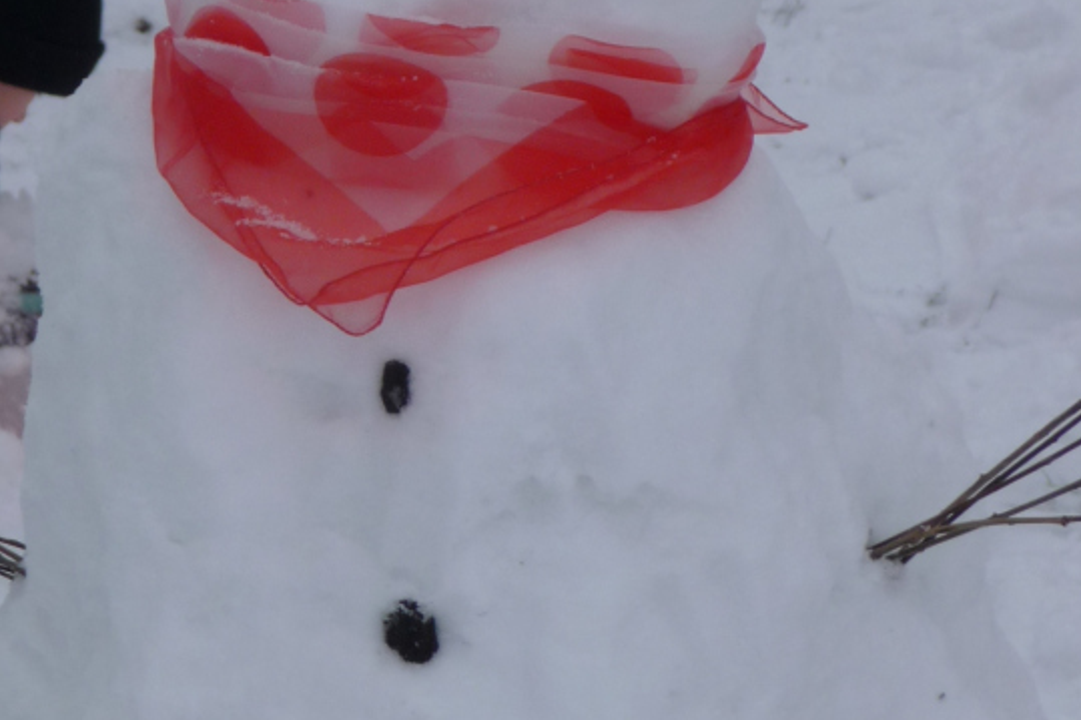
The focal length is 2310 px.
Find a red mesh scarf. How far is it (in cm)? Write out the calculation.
Pixel: (418, 141)
Endpoints: (159, 135), (797, 129)
Size in pixels = sqrt((797 - 159)^2 + (135 - 129)^2) = 638 px
True size: about 41.8 cm
Distance = focal length * true size / size in pixels = 2310 * 41.8 / 638 = 151.3 cm
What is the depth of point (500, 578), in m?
1.501
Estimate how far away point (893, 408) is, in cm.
163.1
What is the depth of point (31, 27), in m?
2.429
